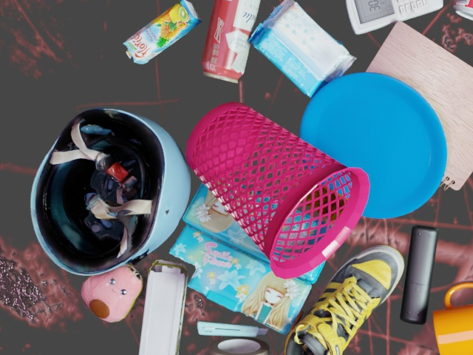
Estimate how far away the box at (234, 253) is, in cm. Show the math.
Edges: (182, 217), (307, 296)
True size ≈ 22.5 cm
Apparent size = √((307 - 182)² + (296 - 217)²) = 148 px
Focal length ≈ 680 px
Distance = focal length × true size / apparent size = 680 × 22.5 / 148 = 103.4 cm
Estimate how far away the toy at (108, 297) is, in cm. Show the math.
Edges: (80, 289), (142, 289)
True size ≈ 10.2 cm
Apparent size = 142 - 80 = 62 px
Distance = focal length × true size / apparent size = 680 × 10.2 / 62 = 111.9 cm
